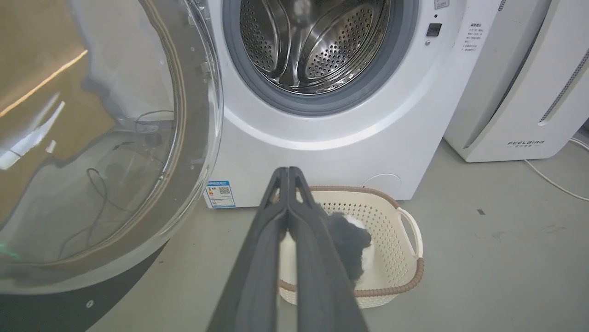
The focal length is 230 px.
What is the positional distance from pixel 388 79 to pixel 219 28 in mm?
337

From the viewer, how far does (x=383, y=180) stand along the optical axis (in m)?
0.614

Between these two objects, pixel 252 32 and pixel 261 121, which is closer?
pixel 261 121

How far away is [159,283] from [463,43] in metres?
0.823

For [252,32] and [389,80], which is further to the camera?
[252,32]

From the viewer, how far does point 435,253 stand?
57.1 cm

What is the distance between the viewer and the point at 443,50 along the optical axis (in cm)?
41.5

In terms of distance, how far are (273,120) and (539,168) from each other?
40.43 inches

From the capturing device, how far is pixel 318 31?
28.20 inches

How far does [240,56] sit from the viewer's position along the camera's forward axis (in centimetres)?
42.1

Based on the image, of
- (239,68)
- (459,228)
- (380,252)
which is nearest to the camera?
(239,68)

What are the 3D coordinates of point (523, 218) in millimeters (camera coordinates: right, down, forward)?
(697, 179, 641)

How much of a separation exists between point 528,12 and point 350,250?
30.34 inches

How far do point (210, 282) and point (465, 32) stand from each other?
0.735 metres

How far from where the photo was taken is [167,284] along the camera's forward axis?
20.88 inches

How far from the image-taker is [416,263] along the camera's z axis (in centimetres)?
40.1

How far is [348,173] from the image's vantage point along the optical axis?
0.589 metres

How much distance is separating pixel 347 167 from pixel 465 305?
400 millimetres

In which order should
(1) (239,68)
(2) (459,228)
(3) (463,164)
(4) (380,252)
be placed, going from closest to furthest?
(1) (239,68) < (4) (380,252) < (2) (459,228) < (3) (463,164)

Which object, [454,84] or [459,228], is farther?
[459,228]

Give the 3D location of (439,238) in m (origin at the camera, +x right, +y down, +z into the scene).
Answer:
(0.404, 0.218, 0.606)

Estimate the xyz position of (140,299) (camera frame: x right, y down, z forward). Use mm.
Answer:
(-351, 324, 504)

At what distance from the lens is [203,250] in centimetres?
59.5
